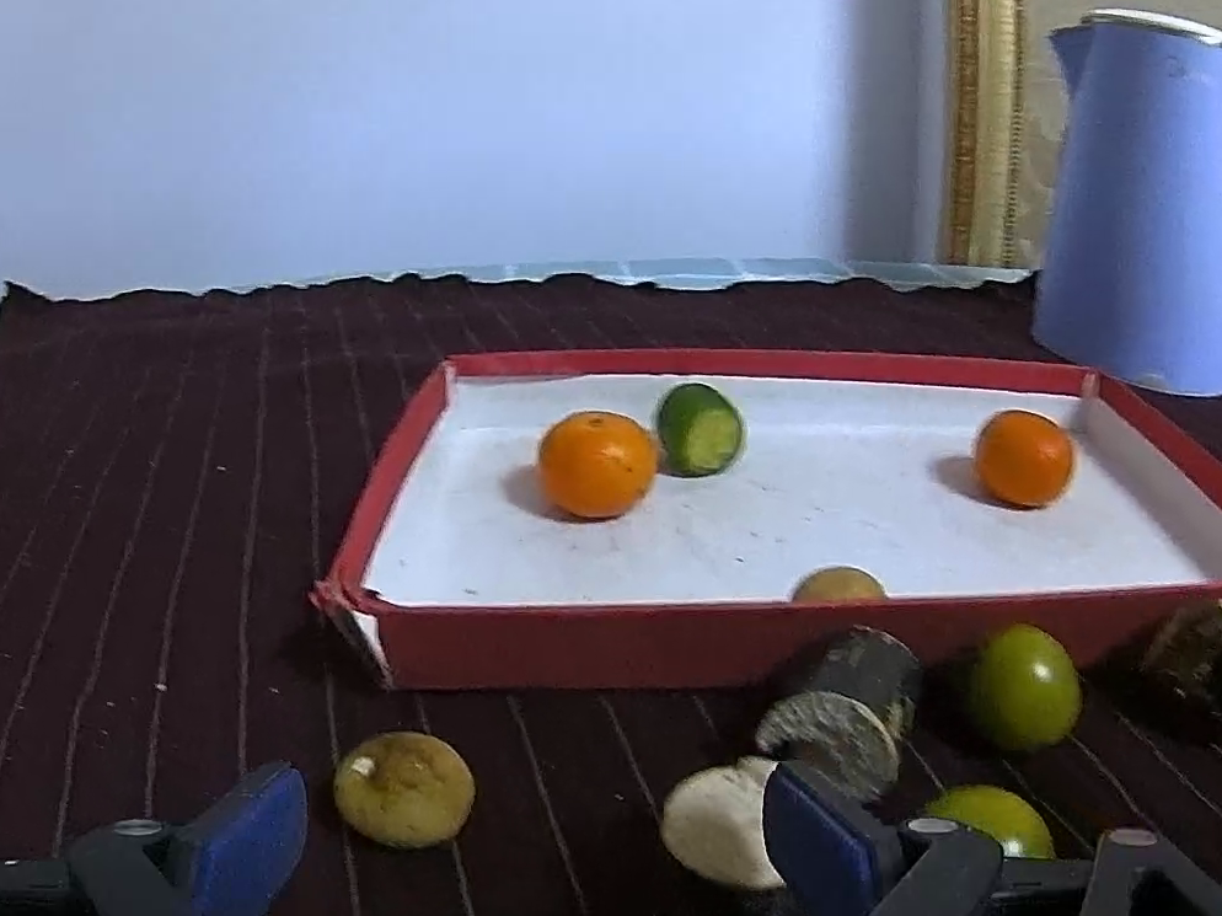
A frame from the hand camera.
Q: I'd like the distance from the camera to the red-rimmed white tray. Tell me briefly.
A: 22.5 centimetres from the camera.
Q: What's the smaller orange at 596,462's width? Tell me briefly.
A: My estimate is 4.2 centimetres.
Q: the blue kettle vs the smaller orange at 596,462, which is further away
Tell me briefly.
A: The blue kettle is more distant.
